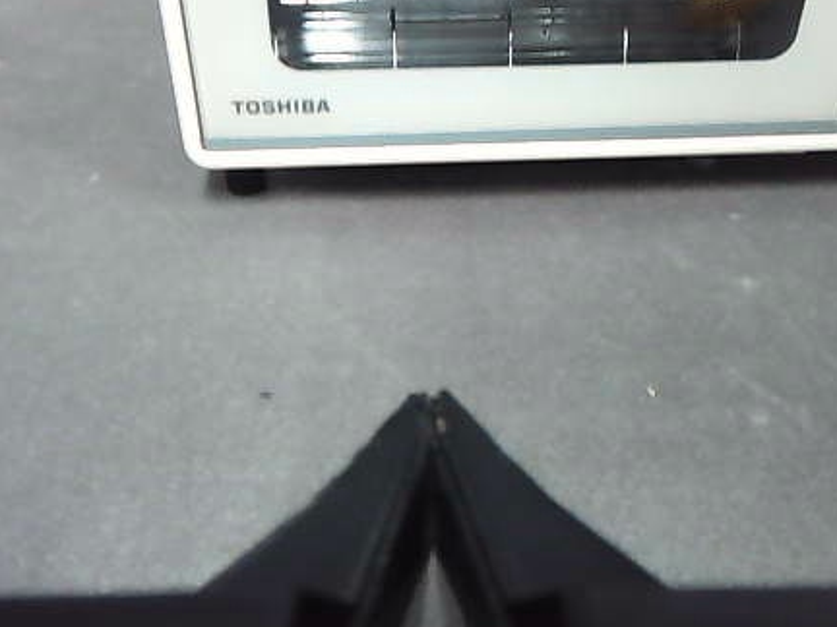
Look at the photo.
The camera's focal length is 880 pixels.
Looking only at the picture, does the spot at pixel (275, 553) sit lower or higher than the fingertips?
lower
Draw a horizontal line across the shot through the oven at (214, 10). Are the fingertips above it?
no
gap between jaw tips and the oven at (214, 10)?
around 27.9 centimeters
